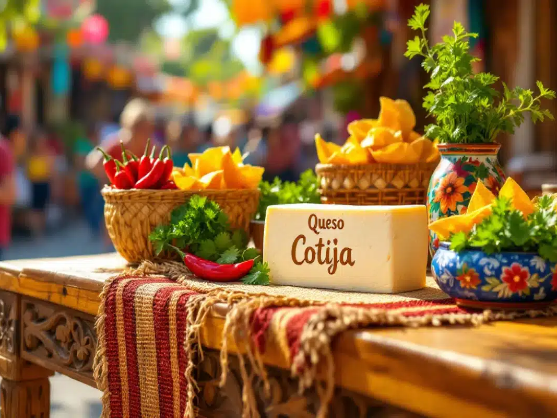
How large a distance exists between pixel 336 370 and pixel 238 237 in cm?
78

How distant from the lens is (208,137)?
31.2 ft

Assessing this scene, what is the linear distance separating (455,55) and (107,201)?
94cm

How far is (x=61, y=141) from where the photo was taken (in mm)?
16261

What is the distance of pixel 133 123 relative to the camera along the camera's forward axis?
16.5 feet

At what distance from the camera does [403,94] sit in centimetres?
738

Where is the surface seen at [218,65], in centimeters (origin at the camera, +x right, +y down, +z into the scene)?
(-361, -861, 4572)

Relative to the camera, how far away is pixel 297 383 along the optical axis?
126cm

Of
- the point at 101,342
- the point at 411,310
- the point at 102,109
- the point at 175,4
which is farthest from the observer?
the point at 175,4

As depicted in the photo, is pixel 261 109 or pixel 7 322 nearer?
pixel 7 322

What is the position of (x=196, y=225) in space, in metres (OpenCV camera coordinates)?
(-0.19, 0.04, 1.80)

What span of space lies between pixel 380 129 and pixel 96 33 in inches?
624

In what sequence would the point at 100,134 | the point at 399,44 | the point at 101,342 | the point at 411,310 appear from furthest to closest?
the point at 100,134 > the point at 399,44 > the point at 101,342 > the point at 411,310

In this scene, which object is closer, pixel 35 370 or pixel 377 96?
pixel 35 370

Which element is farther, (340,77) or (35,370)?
(340,77)

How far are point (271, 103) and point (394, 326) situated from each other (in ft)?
45.5

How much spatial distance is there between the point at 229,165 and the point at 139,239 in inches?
12.0

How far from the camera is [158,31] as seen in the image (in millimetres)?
36124

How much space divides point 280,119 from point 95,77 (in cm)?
1318

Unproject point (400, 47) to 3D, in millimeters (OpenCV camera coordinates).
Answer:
(1162, -1543, 7241)

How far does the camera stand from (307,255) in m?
1.63

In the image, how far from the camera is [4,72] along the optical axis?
15054 millimetres

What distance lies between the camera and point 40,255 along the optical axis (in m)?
10.1
